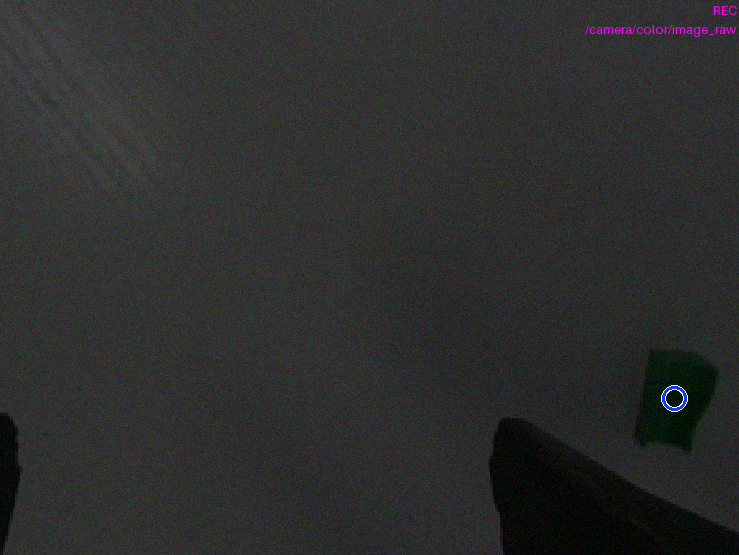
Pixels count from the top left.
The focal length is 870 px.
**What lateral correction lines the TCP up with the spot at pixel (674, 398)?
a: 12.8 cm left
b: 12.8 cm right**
b

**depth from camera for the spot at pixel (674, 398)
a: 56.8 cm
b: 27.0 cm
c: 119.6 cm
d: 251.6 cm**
b

